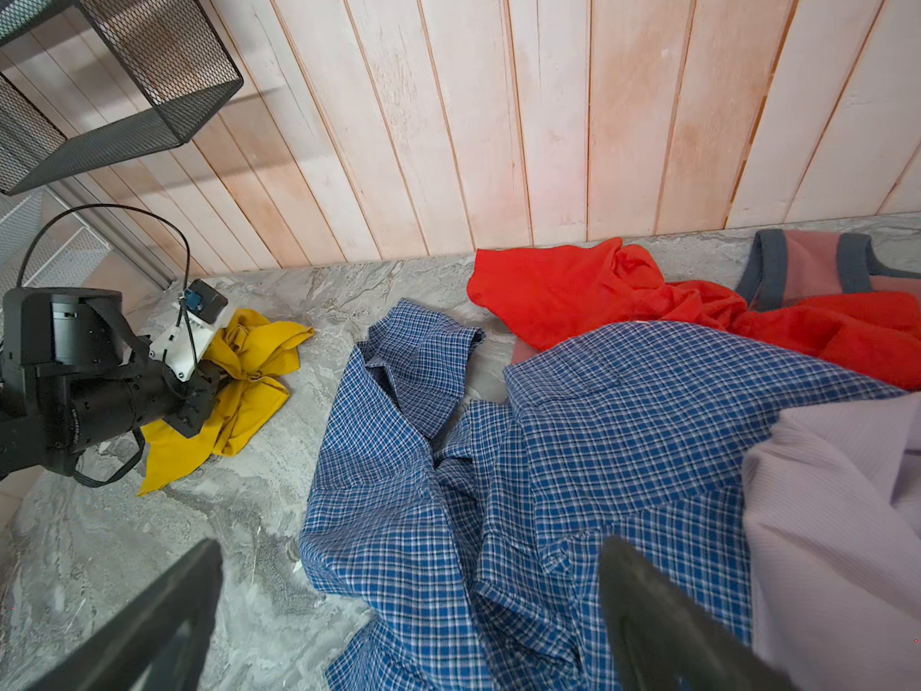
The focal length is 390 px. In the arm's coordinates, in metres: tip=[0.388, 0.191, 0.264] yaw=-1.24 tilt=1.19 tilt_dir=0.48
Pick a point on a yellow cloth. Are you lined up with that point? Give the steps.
Yellow cloth: pixel (252, 349)
Where the gripper would land if it went straight down: (504, 622)
Offset right in the image ≈ -0.281 m
Offset up in the image ≈ 0.285 m
Image right, in the arm's axes = (cos(yaw), sin(yaw)) = (cos(-1.24), sin(-1.24)) = (0.325, -0.946)
Image up, in the arm's axes = (-sin(yaw), cos(yaw)) = (0.946, 0.325)
Move = offset right · image right + offset up · image up = -0.281 · (0.325, -0.946) + 0.285 · (0.946, 0.325) = (0.178, 0.358) m
Goal = tip + move = (0.388, 0.191) + (0.178, 0.358) = (0.566, 0.549) m
Distance to move = √(0.178² + 0.358²) = 0.400 m
Lined up (within 0.02 m)? 0.400 ≥ 0.02, so no
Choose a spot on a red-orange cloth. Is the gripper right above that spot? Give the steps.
Red-orange cloth: pixel (559, 291)
Where the gripper would land if it went straight down: (504, 622)
Offset right in the image ≈ 0.089 m
Offset up in the image ≈ 0.271 m
Image right, in the arm's axes = (cos(yaw), sin(yaw)) = (cos(-1.24), sin(-1.24)) = (0.325, -0.946)
Image up, in the arm's axes = (-sin(yaw), cos(yaw)) = (0.946, 0.325)
Move = offset right · image right + offset up · image up = 0.089 · (0.325, -0.946) + 0.271 · (0.946, 0.325) = (0.285, 0.004) m
Goal = tip + move = (0.388, 0.191) + (0.285, 0.004) = (0.673, 0.195) m
Distance to move = √(0.285² + 0.004²) = 0.285 m
Lined up (within 0.02 m)? 0.285 ≥ 0.02, so no
